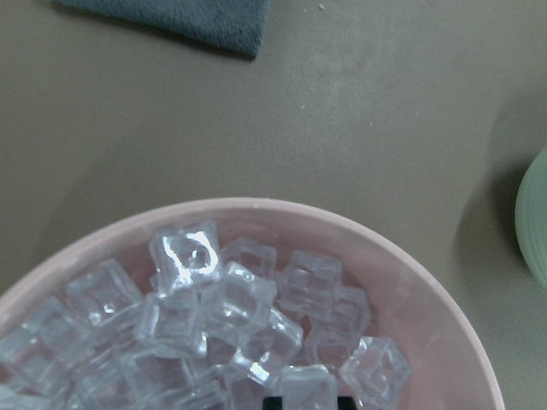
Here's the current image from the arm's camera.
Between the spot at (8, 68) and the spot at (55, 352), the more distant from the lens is the spot at (8, 68).
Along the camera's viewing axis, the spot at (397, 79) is 26.7 centimetres out.
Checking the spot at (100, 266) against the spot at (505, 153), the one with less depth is the spot at (100, 266).
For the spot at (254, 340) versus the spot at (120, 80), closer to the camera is the spot at (254, 340).
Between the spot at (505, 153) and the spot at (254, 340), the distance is 22.7 centimetres.
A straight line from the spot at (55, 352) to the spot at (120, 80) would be 14.8 centimetres long.
